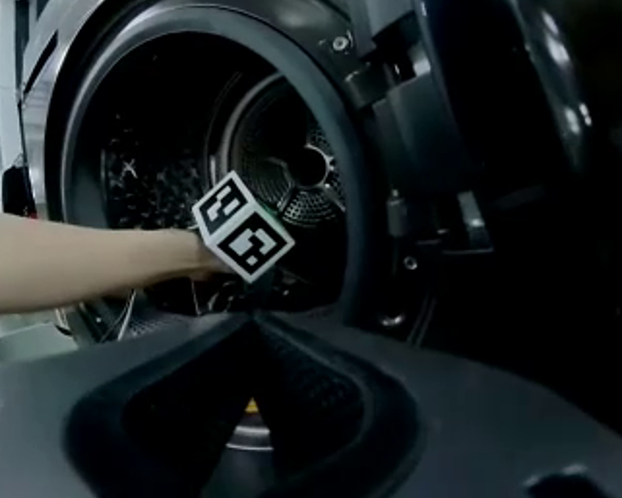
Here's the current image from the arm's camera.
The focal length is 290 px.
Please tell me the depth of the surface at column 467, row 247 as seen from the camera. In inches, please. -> 5.1 inches
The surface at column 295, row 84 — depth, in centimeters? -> 16.7 centimeters
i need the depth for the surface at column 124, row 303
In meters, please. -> 0.361 meters
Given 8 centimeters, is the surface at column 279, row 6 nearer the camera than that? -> no
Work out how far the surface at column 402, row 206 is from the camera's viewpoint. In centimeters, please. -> 13.7 centimeters
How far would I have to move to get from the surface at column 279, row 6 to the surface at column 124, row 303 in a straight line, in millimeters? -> 401 millimeters
